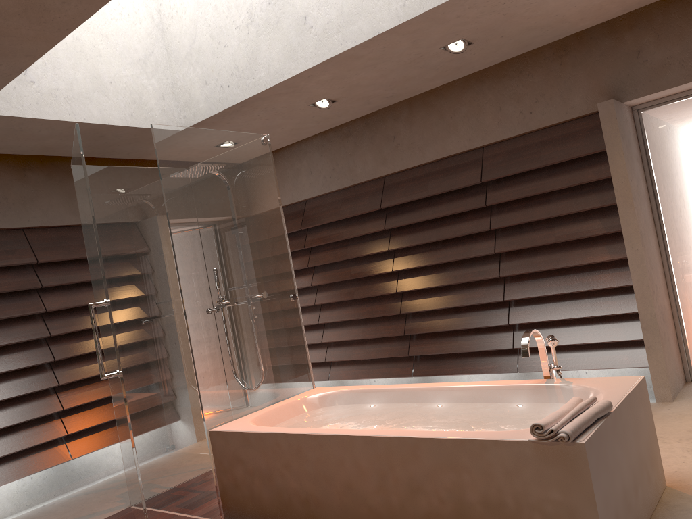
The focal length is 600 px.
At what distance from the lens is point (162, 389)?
4071 mm

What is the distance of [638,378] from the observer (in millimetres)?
2671

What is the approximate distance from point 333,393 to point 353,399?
0.47ft

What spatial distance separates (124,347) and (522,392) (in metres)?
2.50

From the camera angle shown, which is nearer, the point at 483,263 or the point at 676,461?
the point at 676,461

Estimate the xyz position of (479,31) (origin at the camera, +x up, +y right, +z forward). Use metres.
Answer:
(1.39, 0.81, 3.65)

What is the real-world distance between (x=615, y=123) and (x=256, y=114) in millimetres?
2518

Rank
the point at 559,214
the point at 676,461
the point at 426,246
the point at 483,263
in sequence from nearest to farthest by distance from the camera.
1. the point at 676,461
2. the point at 559,214
3. the point at 483,263
4. the point at 426,246

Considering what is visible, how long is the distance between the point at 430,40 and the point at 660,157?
6.27ft

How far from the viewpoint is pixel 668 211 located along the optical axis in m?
4.24

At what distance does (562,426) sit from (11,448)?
152 inches

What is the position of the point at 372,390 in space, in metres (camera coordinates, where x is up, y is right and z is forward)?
(-0.78, 0.16, 3.55)

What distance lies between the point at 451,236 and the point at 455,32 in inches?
69.8

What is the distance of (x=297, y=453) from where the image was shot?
2.83 m

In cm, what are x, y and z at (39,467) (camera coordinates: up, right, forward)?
(-151, -222, 435)

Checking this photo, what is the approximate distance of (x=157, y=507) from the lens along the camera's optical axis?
367 cm

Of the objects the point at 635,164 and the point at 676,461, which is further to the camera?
the point at 635,164

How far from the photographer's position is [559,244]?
447 centimetres

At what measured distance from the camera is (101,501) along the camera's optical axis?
4.02 meters

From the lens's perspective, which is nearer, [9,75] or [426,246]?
[9,75]

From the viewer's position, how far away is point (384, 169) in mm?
5344

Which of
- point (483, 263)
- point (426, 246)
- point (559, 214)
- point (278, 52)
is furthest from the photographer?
point (426, 246)

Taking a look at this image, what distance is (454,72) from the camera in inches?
173
